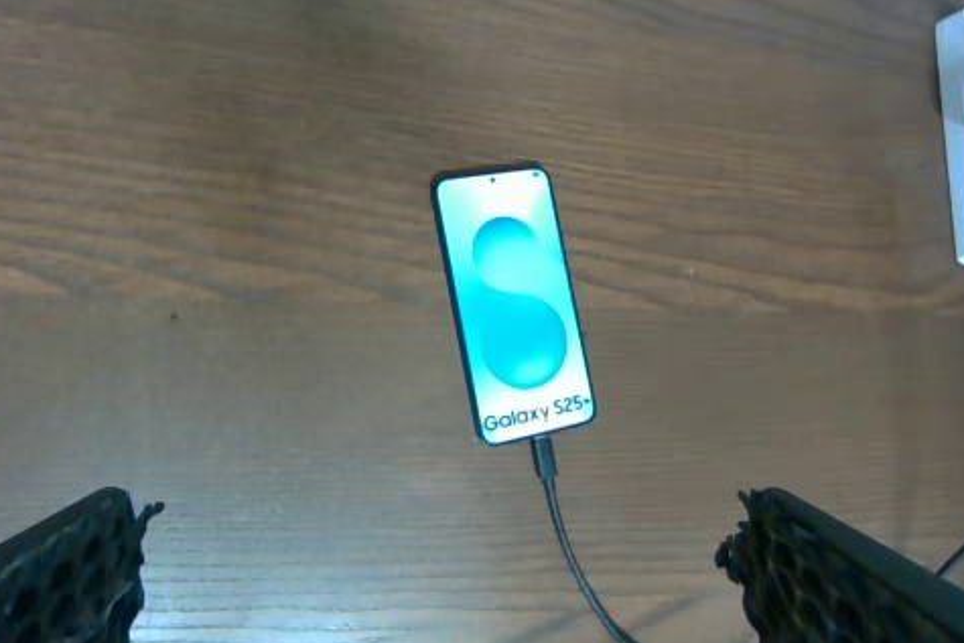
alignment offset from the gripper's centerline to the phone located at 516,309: 0.047 meters to the right, 0.106 meters down
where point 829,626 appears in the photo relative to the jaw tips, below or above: below
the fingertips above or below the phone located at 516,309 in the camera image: below
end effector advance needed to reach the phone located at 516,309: 0.273 meters
